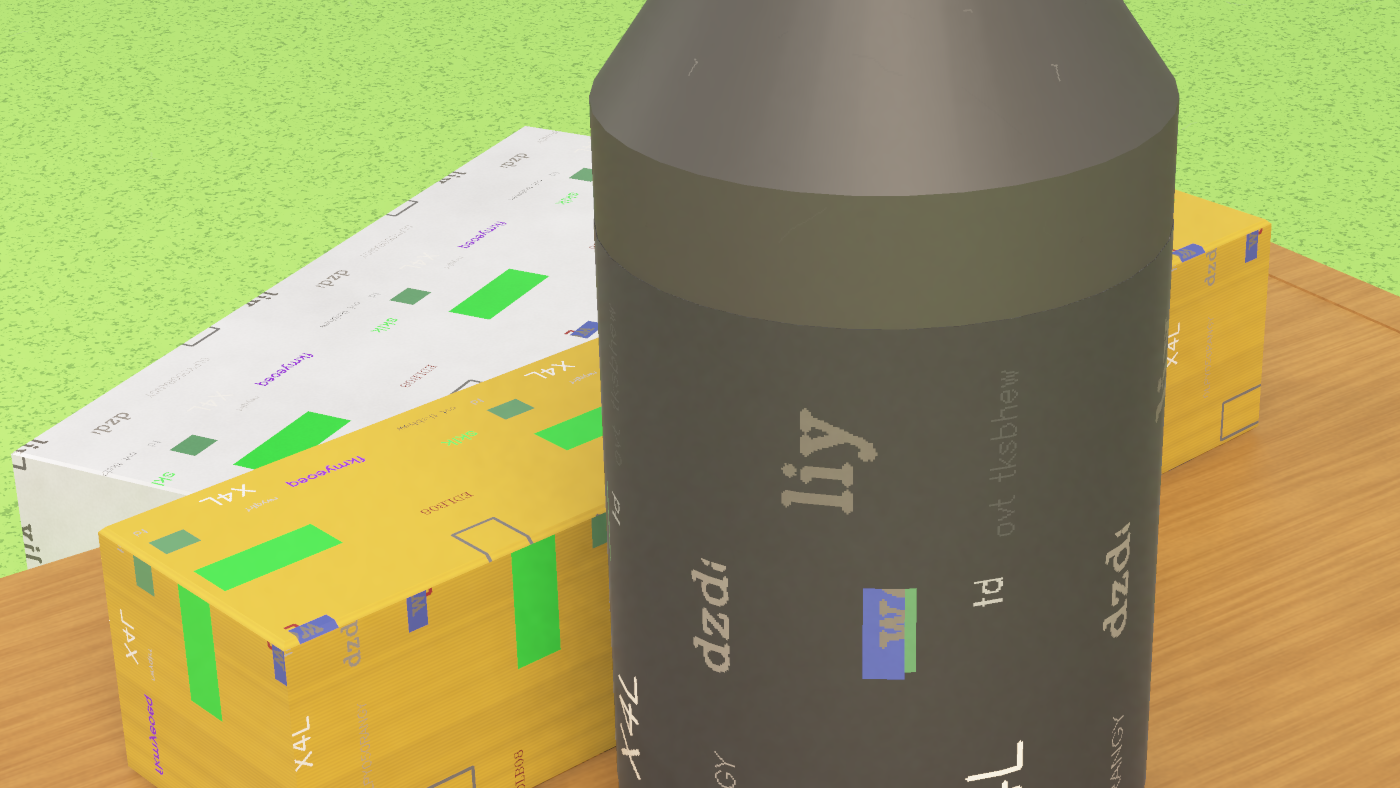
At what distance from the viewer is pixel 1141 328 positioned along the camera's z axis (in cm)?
31.7

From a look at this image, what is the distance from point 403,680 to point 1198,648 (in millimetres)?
122

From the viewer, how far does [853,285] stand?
0.982 ft

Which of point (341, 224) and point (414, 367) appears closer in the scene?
point (414, 367)

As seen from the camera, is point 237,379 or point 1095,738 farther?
point 237,379

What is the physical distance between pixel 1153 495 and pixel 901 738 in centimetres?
4.2

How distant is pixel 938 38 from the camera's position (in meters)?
0.297

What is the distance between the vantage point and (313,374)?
846 mm

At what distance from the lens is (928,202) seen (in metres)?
0.295

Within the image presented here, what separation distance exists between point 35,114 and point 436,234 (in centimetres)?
34.3

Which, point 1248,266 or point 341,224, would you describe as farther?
point 341,224

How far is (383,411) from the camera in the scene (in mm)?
822

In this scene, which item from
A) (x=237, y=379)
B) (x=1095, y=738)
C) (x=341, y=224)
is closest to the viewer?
(x=1095, y=738)

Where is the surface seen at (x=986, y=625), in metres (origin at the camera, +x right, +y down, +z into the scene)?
(0.032, 0.026, 0.318)

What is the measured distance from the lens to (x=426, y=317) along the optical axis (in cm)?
88.1

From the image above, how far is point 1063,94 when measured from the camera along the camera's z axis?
0.988 feet

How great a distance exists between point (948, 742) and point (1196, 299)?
151mm

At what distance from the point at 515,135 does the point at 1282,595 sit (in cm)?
62.6

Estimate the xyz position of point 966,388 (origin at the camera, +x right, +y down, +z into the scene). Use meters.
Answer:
(0.028, -0.001, 0.305)

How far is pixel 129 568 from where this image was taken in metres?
0.374

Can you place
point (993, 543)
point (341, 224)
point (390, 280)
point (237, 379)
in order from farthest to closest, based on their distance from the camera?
point (341, 224)
point (390, 280)
point (237, 379)
point (993, 543)

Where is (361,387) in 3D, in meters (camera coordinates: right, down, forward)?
(-0.099, -0.002, 0.837)

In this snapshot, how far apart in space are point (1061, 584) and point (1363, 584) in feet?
0.413
